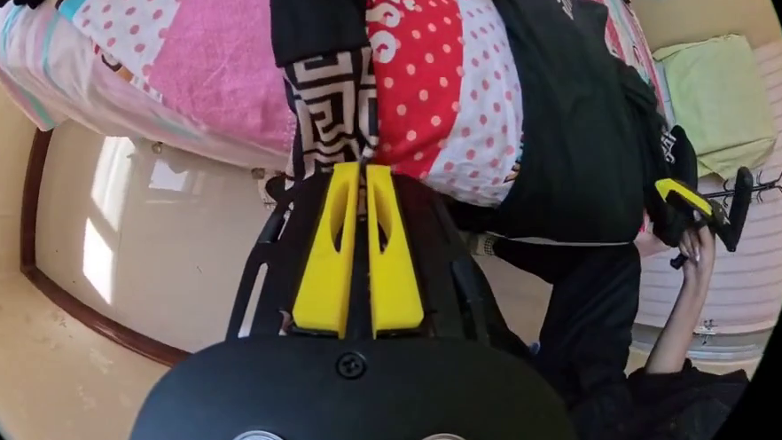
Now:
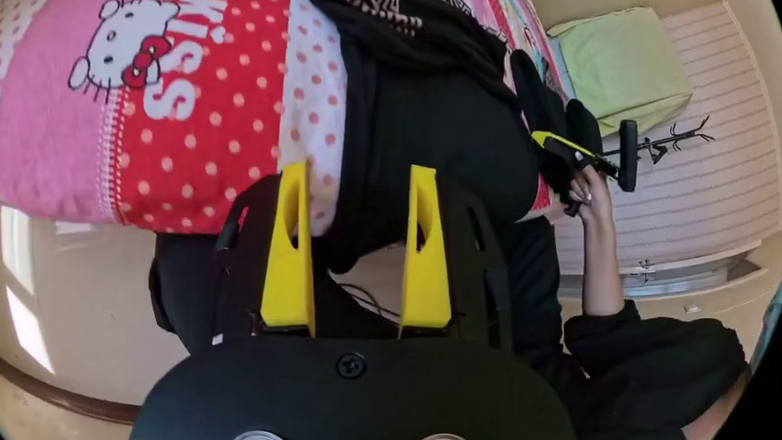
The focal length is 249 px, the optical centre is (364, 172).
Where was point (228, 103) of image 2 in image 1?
[421, 58]
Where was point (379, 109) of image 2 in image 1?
[530, 92]
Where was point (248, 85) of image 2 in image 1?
[436, 48]
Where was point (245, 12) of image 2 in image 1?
out of view
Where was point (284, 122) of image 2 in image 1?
[463, 84]
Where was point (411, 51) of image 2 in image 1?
[553, 48]
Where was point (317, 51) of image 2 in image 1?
[483, 34]
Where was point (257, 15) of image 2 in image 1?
out of view
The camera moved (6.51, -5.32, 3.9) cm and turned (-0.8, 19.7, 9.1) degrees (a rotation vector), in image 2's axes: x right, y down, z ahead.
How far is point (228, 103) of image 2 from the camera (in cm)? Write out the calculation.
Same point in image 1: (421, 58)
Lens distortion: too large to triangulate
Depth by eye ≈ 16.8 cm
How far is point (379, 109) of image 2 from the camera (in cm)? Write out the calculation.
Same point in image 1: (530, 92)
Lens distortion: too large to triangulate
Depth by eye ≈ 24.5 cm
